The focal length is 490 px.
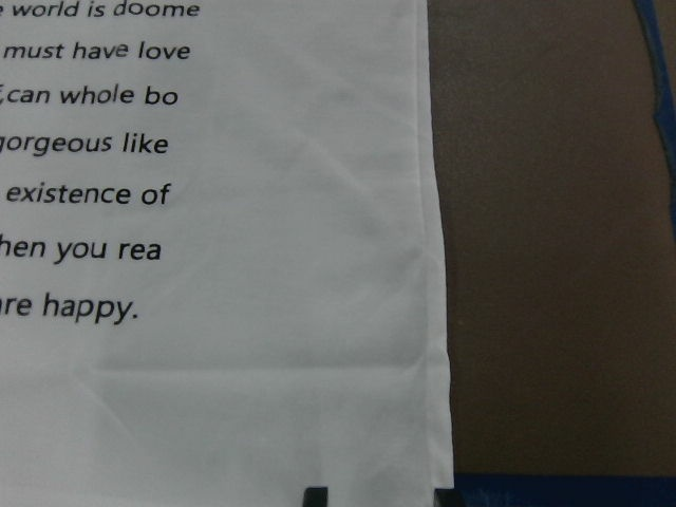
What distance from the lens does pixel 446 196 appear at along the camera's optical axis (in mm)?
190

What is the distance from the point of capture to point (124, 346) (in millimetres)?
176

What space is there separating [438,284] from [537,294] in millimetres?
36

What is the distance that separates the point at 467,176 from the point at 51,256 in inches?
6.46

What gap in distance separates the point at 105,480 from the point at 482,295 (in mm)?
145

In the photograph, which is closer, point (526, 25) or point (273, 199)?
point (273, 199)

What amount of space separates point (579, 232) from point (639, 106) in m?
0.063

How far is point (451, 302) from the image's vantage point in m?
0.178

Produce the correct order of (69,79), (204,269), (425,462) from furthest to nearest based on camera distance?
(69,79), (204,269), (425,462)

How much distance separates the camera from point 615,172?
0.191m

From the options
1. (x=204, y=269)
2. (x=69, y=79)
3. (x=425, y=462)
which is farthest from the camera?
(x=69, y=79)

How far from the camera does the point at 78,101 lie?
0.207 meters

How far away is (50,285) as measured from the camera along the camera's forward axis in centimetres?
18.4

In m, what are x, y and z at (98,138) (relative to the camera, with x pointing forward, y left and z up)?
(0.201, 0.099, 0.047)

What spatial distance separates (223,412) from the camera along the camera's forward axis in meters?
0.169

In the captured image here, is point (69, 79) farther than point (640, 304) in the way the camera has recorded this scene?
Yes

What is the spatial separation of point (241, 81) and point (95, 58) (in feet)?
0.217

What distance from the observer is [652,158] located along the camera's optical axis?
192 millimetres

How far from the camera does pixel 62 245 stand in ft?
0.618

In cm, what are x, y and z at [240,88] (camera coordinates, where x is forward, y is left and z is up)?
(20.6, 4.2, 6.9)

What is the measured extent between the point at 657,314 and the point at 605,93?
0.301 feet

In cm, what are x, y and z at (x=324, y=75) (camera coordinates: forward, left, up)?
(20.7, 0.6, 7.5)

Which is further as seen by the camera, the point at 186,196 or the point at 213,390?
the point at 186,196
